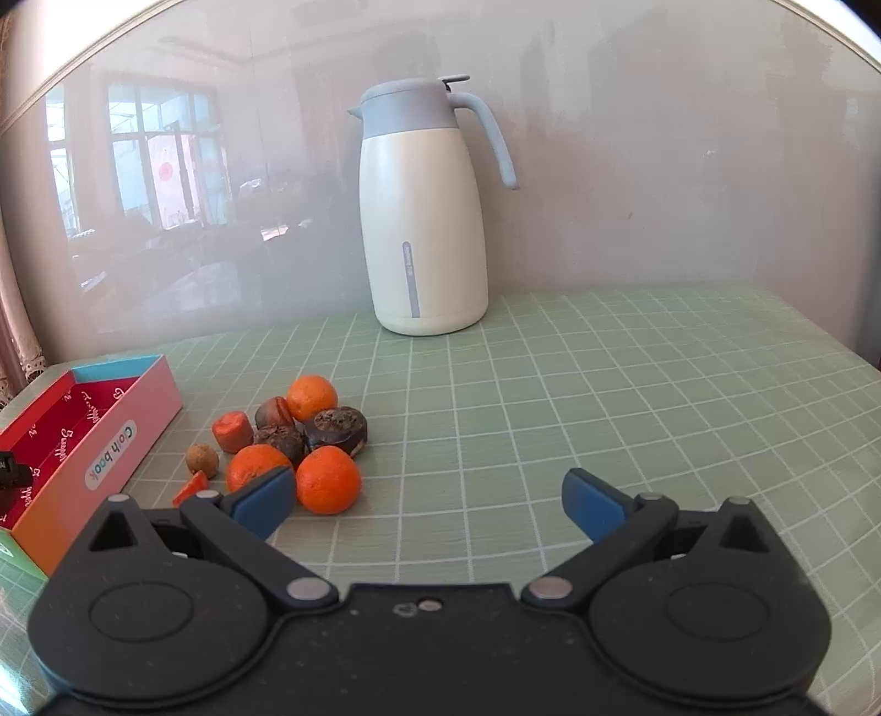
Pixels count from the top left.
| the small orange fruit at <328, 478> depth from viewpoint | 218mm |
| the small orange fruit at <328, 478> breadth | 38mm |
